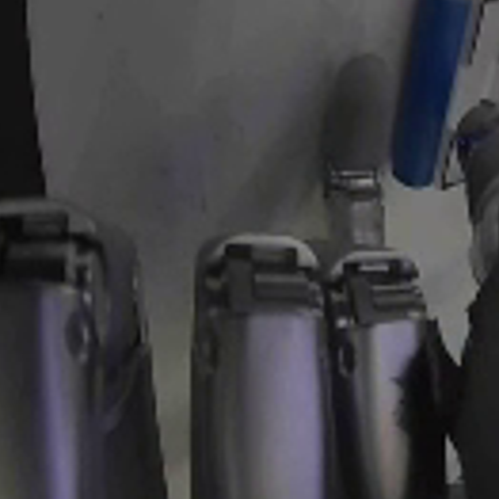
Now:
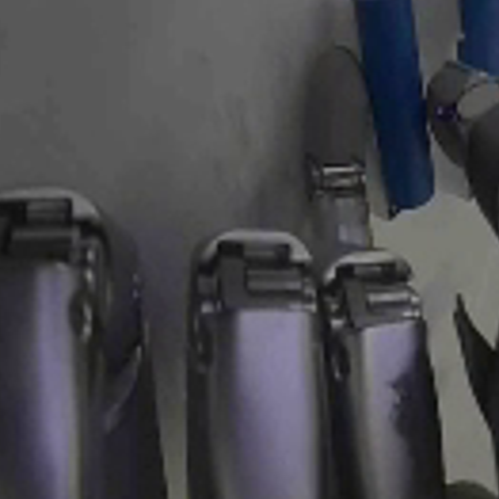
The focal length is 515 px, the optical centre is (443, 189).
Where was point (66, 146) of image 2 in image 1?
out of view
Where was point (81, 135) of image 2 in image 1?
out of view
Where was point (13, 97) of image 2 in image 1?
out of view
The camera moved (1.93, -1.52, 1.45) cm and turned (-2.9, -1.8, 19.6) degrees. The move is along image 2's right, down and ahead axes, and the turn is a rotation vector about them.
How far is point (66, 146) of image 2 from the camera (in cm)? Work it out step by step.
Match in image 1: out of view, so can't triangulate
Estimated depth ≈ 8.9 cm
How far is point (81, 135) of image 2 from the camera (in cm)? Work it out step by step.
Match in image 1: out of view, so can't triangulate
Estimated depth ≈ 9.1 cm
